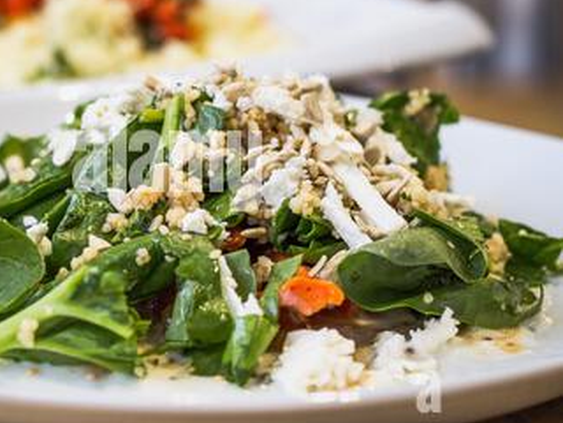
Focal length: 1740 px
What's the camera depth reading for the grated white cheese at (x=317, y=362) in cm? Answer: 42.4
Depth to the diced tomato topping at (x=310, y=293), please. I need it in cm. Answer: 45.1
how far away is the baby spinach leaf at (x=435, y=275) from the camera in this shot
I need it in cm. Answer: 46.8
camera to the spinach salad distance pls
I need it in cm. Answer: 46.4
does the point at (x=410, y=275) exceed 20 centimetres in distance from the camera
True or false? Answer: true
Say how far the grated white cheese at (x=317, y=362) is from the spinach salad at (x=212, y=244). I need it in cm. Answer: 5.5
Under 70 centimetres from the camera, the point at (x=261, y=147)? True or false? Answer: true
